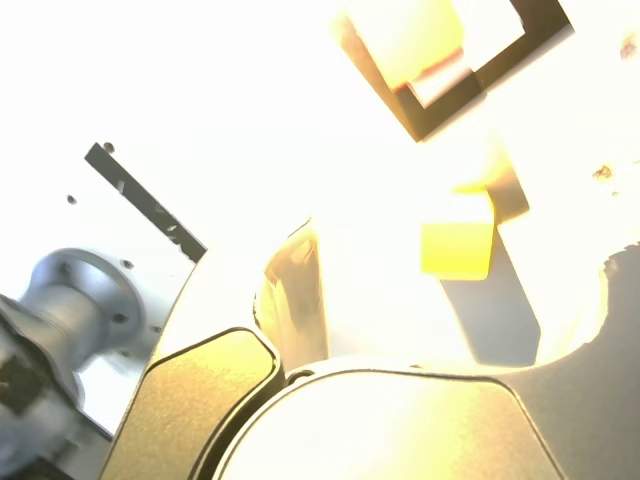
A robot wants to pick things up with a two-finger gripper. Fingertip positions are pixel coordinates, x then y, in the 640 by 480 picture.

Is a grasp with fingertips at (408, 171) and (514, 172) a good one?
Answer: No

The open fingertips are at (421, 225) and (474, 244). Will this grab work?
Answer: No

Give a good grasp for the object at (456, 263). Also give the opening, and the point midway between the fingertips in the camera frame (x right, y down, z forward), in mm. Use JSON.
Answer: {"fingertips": [[401, 228], [501, 228]], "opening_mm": 60, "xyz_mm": [83, -8, 244]}

